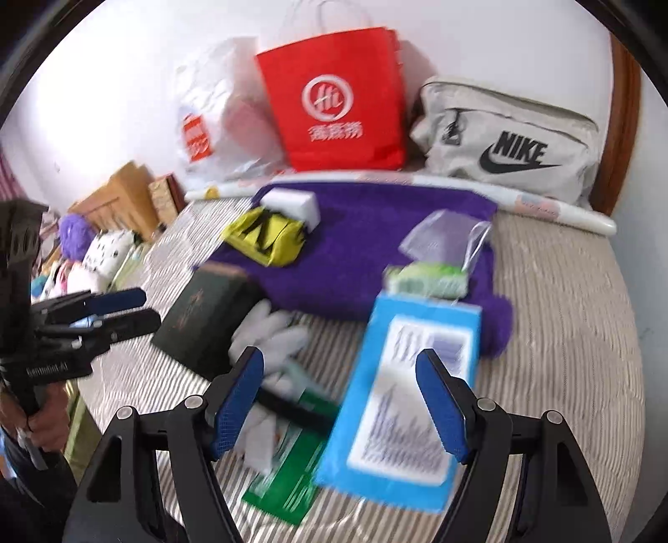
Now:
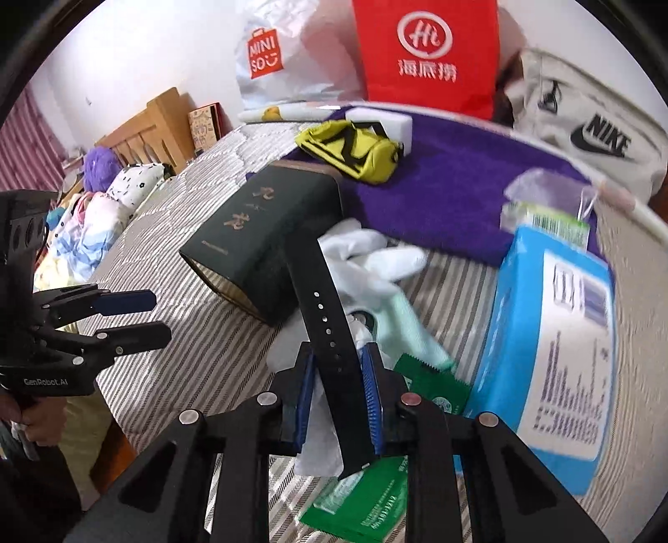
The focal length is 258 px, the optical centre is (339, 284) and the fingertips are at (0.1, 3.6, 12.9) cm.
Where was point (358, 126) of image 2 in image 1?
[271, 212]
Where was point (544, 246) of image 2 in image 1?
[396, 312]
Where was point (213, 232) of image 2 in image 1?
[168, 331]
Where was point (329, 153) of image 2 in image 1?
[247, 244]
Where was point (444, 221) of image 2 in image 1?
[337, 291]
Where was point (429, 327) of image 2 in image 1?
[320, 382]
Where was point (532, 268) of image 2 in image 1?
[378, 335]
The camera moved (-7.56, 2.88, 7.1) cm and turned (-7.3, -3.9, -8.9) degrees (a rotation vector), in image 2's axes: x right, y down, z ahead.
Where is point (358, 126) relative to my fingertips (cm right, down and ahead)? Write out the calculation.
In image 1: (271, 212)
Lens distortion: too large to triangulate
Depth ≈ 26.0 cm
Right of the camera ≈ 2.3 cm
Down from the camera ≈ -18.4 cm
Offset = (right, down, depth) - fingertips = (2.3, -18.4, 26.0) - (0.1, 3.6, 12.9) = (2.2, -22.0, 13.1) cm
Between the fingers? no
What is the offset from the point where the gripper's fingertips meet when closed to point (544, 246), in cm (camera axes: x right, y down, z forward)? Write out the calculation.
In image 1: (396, 312)
Lens distortion: too large to triangulate
Depth ≈ 12.5 cm
Right of the camera ≈ 13.1 cm
Down from the camera ≈ -2.4 cm
Offset = (right, down, depth) - fingertips = (13.1, -2.4, 12.5) - (0.1, 3.6, 12.9) = (13.0, -6.0, -0.4) cm
Between the fingers? no
